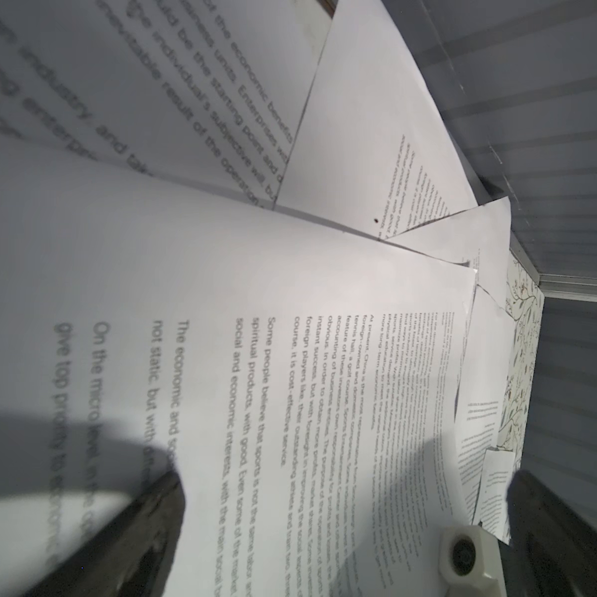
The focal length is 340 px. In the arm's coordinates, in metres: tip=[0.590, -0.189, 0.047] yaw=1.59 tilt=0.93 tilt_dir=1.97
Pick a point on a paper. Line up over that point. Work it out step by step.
Paper: pixel (108, 324)
Where the gripper would land: (256, 443)
Offset right in the picture ≈ -0.040 m
Offset up in the picture ≈ 0.047 m
Picture right, in the arm's axes = (cos(yaw), sin(yaw)) = (cos(1.59), sin(1.59)) = (-0.019, 1.000)
Picture up, in the arm's axes = (-sin(yaw), cos(yaw)) = (-1.000, -0.019)
Move = offset right × picture right + offset up × picture up = -0.040 × (-0.019, 1.000) + 0.047 × (-1.000, -0.019) = (-0.046, -0.041) m
Target = tip + move = (0.590, -0.189) + (-0.046, -0.041) = (0.544, -0.230) m
Length of the move = √((-0.046)² + (-0.041)²) = 0.062 m
Lined up before the move (within 0.02 m)? 0.062 ≥ 0.02, so no
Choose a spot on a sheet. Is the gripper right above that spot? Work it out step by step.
Sheet: pixel (480, 407)
Where the gripper would land: (256, 443)
Offset right in the picture ≈ 0.284 m
Offset up in the picture ≈ -0.097 m, ignoring height (the point only appears above the landing spot because of the viewpoint)
Picture right, in the arm's axes = (cos(yaw), sin(yaw)) = (cos(1.59), sin(1.59)) = (-0.019, 1.000)
Picture up, in the arm's axes = (-sin(yaw), cos(yaw)) = (-1.000, -0.019)
Move = offset right × picture right + offset up × picture up = 0.284 × (-0.019, 1.000) + (-0.097) × (-1.000, -0.019) = (0.092, 0.286) m
Target = tip + move = (0.590, -0.189) + (0.092, 0.286) = (0.682, 0.097) m
Length of the move = √(0.092² + 0.286²) = 0.300 m
Lined up (within 0.02 m)? 0.300 ≥ 0.02, so no
